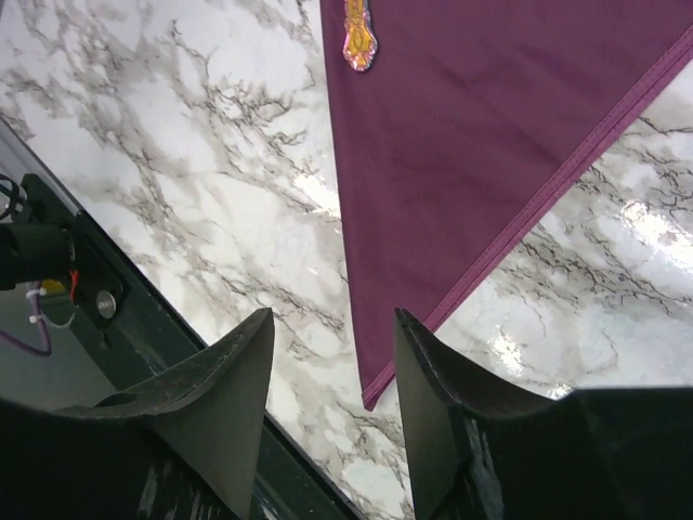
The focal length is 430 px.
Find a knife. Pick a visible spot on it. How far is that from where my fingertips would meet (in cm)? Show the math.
Where the fingertips would meet: at (332, 318), depth ≈ 14.9 cm
Knife: at (358, 33), depth ≈ 29.8 cm
Forward = object depth - fingertip depth = 29.8 - 14.9 = 14.9 cm
Right of the fingertips ≈ 1.3 cm
Down from the fingertips ≈ -18.2 cm
Distance = √(forward² + right² + down²) = √(14.9² + 1.3² + (-18.2)²) = 23.6 cm
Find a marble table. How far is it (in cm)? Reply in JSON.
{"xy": [162, 163], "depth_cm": 40.0}
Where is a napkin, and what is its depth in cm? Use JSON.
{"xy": [476, 141], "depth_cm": 27.6}
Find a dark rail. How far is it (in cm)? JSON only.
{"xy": [162, 332], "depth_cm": 42.8}
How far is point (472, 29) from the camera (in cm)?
26.8
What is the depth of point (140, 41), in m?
0.394
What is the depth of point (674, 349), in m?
0.245
